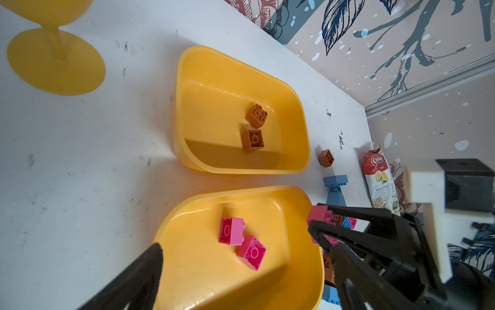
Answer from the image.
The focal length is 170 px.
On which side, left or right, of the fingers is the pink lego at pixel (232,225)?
left
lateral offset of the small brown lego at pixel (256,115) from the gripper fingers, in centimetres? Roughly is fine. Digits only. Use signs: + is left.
-2
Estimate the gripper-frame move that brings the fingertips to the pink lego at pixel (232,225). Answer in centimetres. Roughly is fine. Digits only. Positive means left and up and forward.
(2, -10, 10)
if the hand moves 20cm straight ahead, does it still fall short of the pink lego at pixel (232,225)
no
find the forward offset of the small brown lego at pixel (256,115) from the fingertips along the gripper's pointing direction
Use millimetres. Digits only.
252
